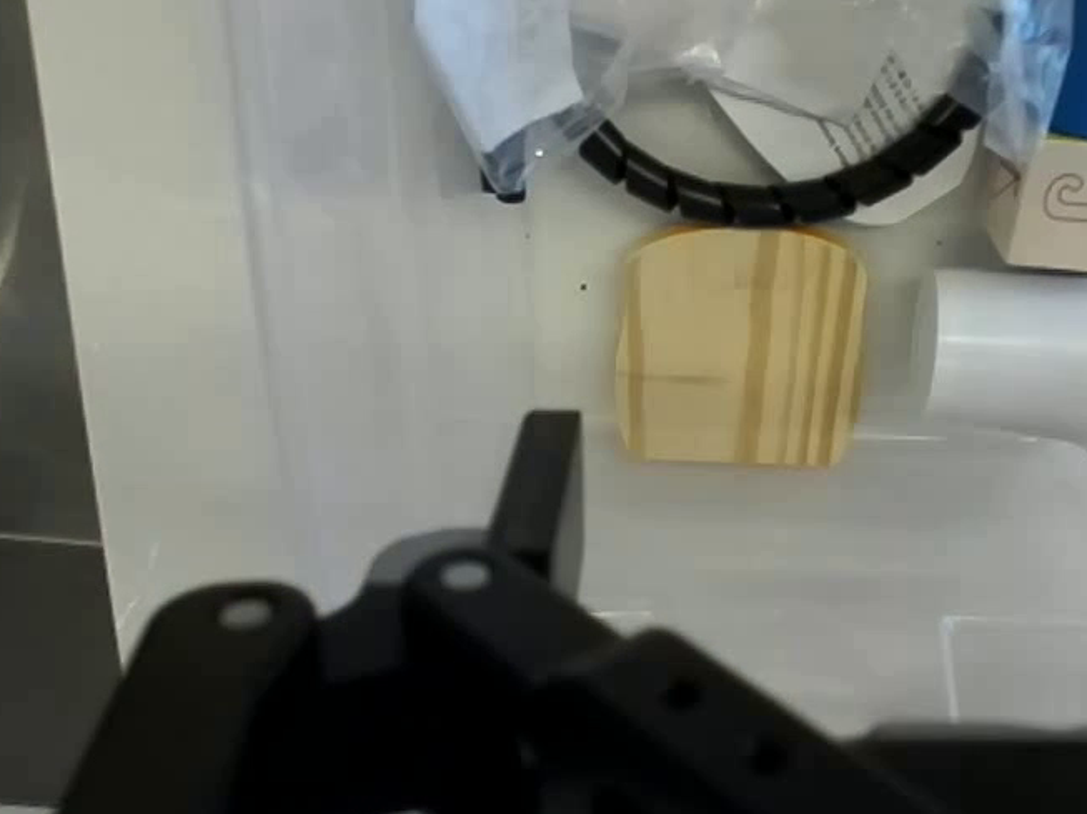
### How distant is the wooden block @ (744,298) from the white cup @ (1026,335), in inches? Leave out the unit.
2.9

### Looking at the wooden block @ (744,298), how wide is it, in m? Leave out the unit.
0.065

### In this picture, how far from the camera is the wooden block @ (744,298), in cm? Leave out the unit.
32.3

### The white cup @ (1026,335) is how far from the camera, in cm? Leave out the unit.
29.1

